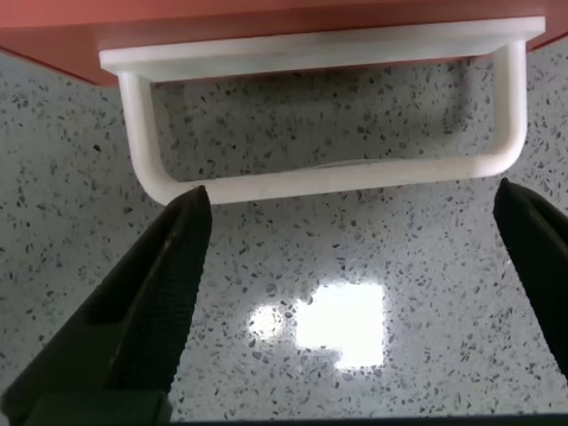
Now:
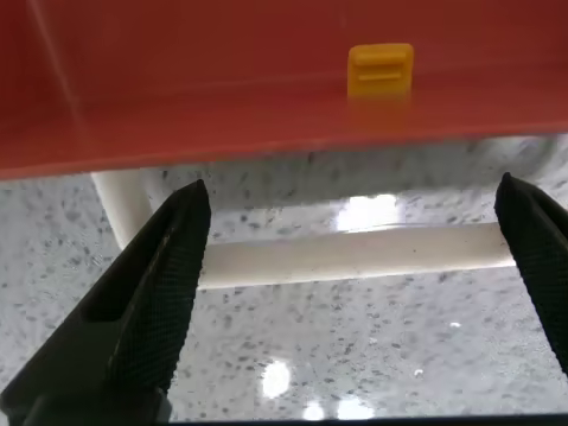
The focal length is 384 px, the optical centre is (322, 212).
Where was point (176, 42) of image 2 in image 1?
[234, 310]
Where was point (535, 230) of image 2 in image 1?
on the gripper
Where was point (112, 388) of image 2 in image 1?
on the gripper
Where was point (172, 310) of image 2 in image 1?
on the gripper
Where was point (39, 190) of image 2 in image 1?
hidden
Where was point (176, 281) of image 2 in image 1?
on the gripper
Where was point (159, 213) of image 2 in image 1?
on the gripper
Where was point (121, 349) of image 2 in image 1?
on the gripper
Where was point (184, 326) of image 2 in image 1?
on the gripper
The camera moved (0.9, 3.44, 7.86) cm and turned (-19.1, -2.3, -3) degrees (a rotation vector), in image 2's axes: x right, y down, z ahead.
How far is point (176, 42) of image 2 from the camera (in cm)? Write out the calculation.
Match in image 1: (234, 310)
Lens distortion: small
Without the rotation = (234, 310) rotated by (19.1, 2.3, 3) degrees = (251, 175)
Parallax in y = 175 - 42 = 133 px
Pixels from centre = 175 - 212 = -37 px
Depth = (focal length * move down - pixels from centre * move ahead) / parallax = (384 * 3.44 - (-37) * 7.86) / 133 = (1320.96 - (-290.82)) / 133 = 1611.78 / 133 = 12.1 cm
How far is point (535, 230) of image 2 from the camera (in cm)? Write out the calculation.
Match in image 1: it moves with the camera, so can't triangulate
Depth by eye ~ 9.6 cm
